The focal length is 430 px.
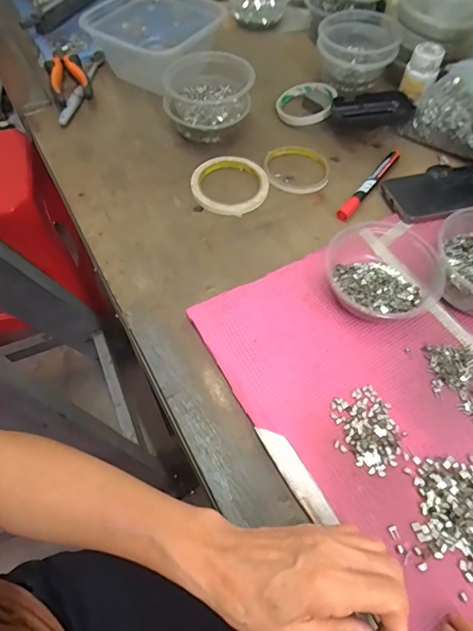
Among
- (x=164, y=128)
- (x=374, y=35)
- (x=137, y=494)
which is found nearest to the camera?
(x=137, y=494)

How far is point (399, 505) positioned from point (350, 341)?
153mm

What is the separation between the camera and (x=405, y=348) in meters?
0.426

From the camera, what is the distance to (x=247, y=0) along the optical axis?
0.788m

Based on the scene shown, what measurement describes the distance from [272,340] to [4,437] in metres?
0.247

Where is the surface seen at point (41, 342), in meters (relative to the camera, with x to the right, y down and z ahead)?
(-0.473, 0.065, 1.044)

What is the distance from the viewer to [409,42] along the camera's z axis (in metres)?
0.616

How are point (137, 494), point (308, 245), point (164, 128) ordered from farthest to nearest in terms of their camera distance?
point (164, 128)
point (308, 245)
point (137, 494)

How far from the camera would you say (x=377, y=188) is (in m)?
0.550

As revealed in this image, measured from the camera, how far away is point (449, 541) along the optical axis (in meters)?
0.332

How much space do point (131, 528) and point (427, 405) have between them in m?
0.274

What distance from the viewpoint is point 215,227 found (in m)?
0.519

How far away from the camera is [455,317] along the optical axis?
1.452 feet

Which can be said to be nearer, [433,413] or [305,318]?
[433,413]

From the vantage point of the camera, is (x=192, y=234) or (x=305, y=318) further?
(x=192, y=234)

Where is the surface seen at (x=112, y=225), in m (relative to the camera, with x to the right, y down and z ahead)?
(-0.149, -0.108, 0.517)

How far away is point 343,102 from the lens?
59.4 centimetres

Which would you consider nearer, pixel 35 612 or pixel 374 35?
pixel 35 612

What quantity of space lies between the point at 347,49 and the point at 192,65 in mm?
266

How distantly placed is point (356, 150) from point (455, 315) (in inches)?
11.17

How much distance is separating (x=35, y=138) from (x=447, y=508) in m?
0.663

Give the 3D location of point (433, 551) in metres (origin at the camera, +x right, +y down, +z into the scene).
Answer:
(0.151, 0.181, 0.330)

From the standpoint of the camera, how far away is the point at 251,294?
457 mm
